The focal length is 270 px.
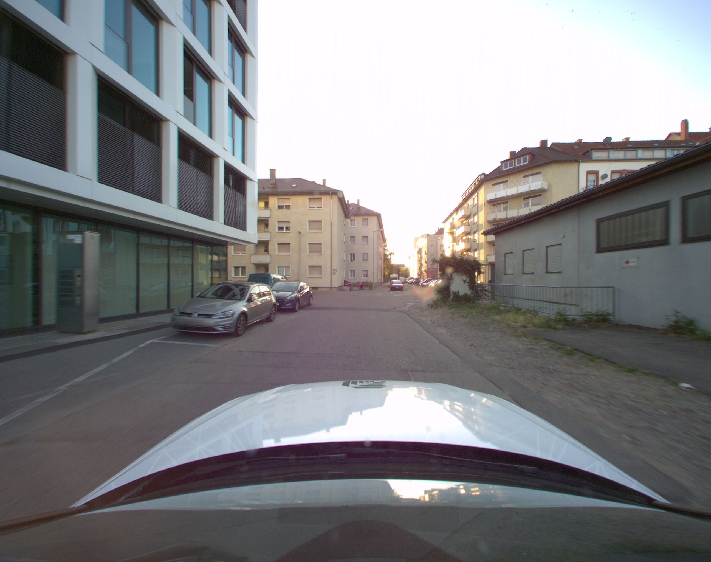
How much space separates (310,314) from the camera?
12.1 meters

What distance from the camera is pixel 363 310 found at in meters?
13.8

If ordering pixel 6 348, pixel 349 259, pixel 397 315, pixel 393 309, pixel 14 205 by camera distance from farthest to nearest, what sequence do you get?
pixel 349 259, pixel 393 309, pixel 397 315, pixel 14 205, pixel 6 348

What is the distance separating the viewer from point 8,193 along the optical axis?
18.6ft

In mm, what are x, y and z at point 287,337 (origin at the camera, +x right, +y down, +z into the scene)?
(-1989, 1575, 7246)

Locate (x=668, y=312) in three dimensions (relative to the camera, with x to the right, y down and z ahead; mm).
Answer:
(7174, 766, 6199)

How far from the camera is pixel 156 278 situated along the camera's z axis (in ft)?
132

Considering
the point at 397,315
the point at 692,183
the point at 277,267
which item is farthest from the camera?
the point at 277,267

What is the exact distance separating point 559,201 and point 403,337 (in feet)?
23.4

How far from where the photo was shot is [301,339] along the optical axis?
23.4ft

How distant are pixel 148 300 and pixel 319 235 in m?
21.1

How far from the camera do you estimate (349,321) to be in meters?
10.3

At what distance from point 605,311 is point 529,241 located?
4.85m

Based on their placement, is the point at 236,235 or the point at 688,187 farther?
the point at 236,235

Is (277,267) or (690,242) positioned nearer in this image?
(690,242)

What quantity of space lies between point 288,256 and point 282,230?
4424mm

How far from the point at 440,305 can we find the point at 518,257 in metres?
4.14

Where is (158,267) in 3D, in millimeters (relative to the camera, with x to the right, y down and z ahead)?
(-30567, -1771, 40314)

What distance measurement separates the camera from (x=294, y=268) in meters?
32.8

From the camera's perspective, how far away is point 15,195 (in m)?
5.81

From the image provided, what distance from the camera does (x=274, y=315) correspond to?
1030cm

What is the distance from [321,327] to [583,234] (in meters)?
8.99

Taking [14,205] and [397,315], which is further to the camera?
[397,315]
